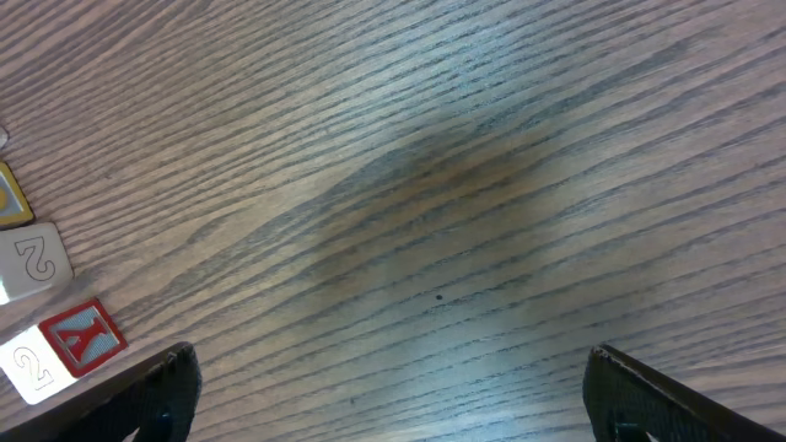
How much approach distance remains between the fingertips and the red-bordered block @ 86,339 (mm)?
70
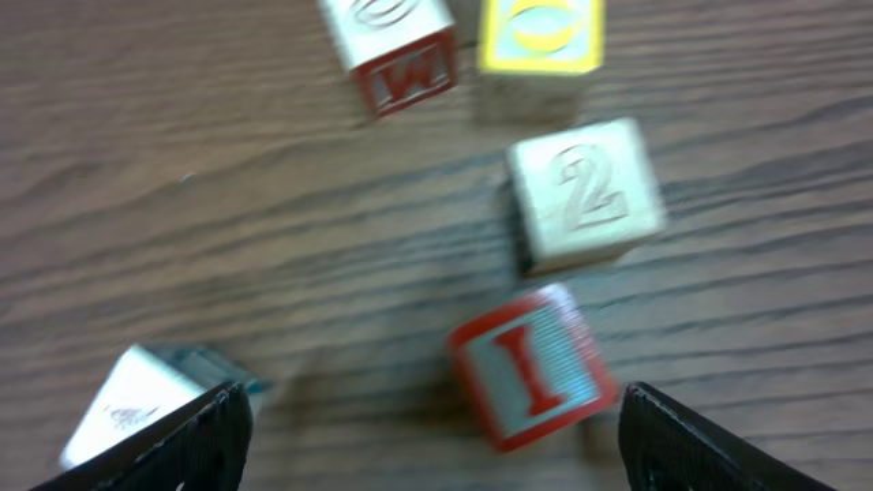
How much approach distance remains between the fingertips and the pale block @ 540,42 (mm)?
56
